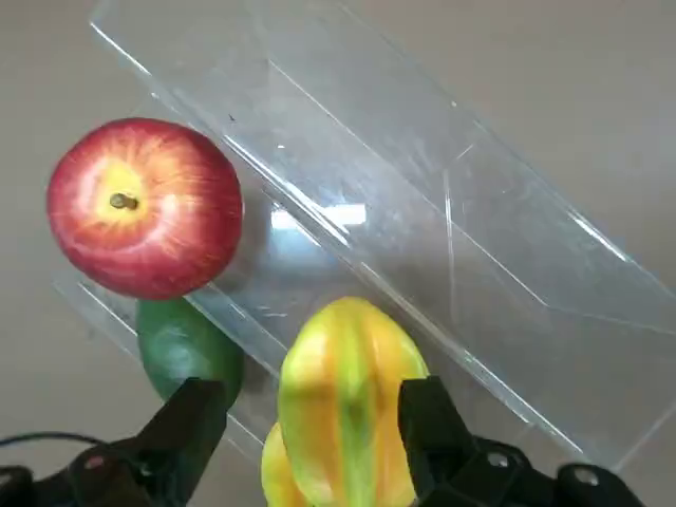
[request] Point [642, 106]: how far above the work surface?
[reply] About 0.0cm.
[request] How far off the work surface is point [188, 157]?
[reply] About 15.5cm.
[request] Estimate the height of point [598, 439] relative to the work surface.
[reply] About 14.9cm.
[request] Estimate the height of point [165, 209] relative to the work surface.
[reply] About 16.0cm.
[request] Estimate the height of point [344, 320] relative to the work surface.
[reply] About 13.4cm.
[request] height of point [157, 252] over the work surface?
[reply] About 16.1cm.
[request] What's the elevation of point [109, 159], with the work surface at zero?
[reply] About 16.0cm.
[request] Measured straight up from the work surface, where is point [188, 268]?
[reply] About 15.3cm.
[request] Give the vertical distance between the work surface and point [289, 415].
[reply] About 13.9cm.
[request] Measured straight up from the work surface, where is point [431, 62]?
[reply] About 0.0cm.
